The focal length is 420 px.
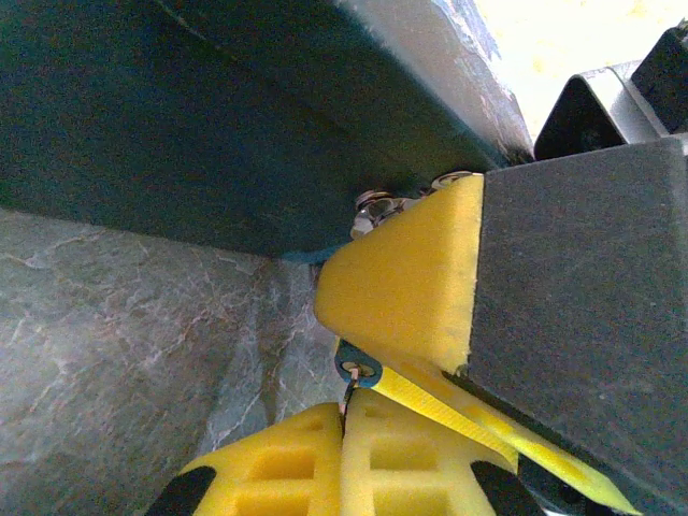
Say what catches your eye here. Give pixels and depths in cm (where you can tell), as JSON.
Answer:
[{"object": "key", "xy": [348, 393]}, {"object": "teal padlock", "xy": [363, 370], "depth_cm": 10.7}]

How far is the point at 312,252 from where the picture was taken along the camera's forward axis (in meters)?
0.136

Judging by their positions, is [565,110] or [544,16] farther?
[544,16]

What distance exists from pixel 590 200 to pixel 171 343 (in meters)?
0.090

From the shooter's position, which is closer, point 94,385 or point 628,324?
point 628,324

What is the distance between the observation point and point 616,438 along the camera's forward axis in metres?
0.052

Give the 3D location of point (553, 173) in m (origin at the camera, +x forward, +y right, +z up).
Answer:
(0.070, 0.036, 0.014)

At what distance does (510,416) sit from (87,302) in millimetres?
82

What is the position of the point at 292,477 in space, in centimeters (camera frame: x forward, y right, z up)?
(7.2, -0.8, -3.8)

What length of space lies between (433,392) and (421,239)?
1.12 inches

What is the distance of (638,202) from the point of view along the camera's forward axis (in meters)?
0.064

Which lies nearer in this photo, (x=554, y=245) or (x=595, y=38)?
(x=554, y=245)

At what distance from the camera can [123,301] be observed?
3.67 inches

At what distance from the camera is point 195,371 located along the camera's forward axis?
0.102 metres

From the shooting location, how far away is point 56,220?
0.287 feet

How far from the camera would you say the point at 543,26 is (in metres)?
0.586

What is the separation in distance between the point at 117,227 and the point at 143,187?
2.0cm

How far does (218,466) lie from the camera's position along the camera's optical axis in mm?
65
